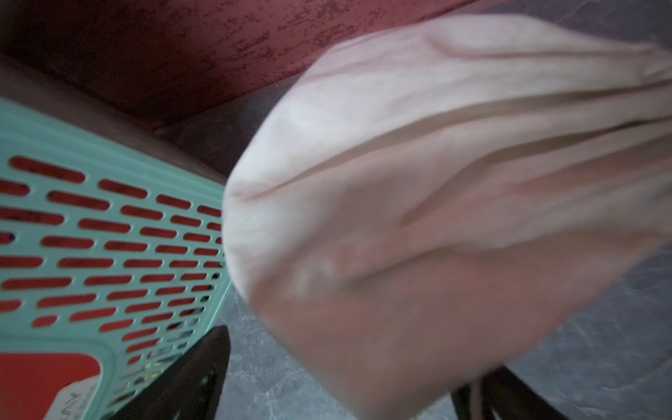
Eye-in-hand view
Along the hand's own axes, what displacement gets it to the white label at (73,398)?
A: 217 millimeters to the right; 135 millimeters up; 44 millimeters forward
B: 217 millimeters to the right; 135 millimeters down; 44 millimeters forward
C: 217 millimeters to the left; 135 millimeters up; 44 millimeters forward
D: 217 millimeters to the left; 135 millimeters down; 44 millimeters forward
D
